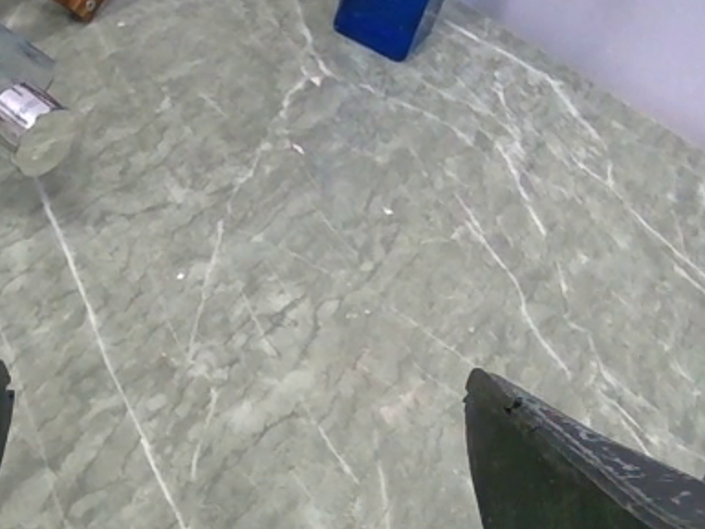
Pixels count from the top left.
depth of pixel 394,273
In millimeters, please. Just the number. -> 431
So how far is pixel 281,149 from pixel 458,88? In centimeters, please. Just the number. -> 16.3
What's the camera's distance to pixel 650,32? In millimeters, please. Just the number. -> 650
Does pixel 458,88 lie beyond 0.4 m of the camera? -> Yep
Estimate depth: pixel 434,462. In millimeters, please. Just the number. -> 359
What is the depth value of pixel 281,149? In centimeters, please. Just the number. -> 47.4
